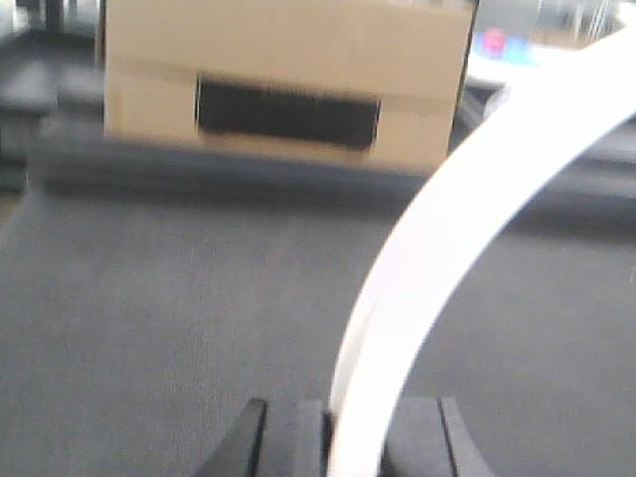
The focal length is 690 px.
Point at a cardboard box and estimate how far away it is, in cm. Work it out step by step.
Pixel: (209, 46)
Opposite edges: (108, 42), (458, 84)
Apparent span = sqrt((458 - 108)^2 + (84 - 42)^2) = 353 px
True span: about 43.7 cm
Depth = focal length * true span / apparent span = 690 * 43.7 / 353 = 85.4 cm
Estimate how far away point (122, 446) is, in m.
0.53
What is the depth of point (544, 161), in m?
0.10
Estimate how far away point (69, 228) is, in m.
0.80
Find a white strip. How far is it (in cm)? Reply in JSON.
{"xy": [552, 118], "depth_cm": 9.4}
